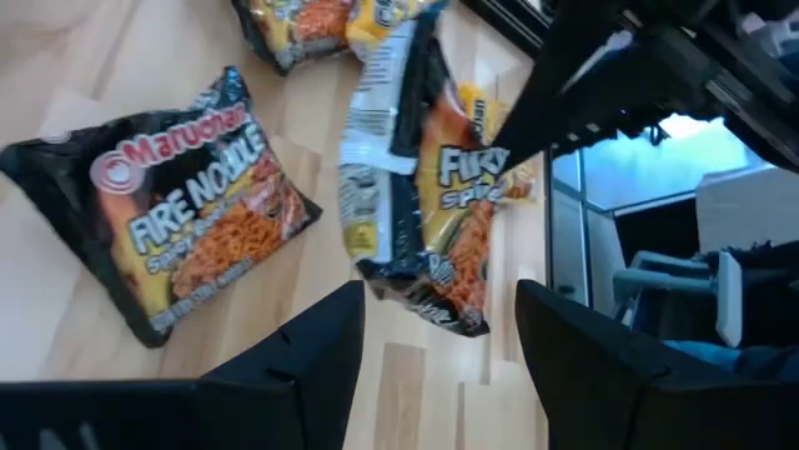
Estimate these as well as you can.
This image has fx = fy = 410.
Prompt: The Fire Noodle packet at [174, 200] sits on which side of the fingers, left or right?
Response: Left.

Prompt: In gripper-forward terms, how far away is the Fire Noodle packet at [174, 200] from the tips (cm)? A rough figure will do. Spell it out.
Response: Twelve centimetres.

Prompt: After going 14 centimetres forward, am I still short of the held packet at [432, 186]?
Response: No.

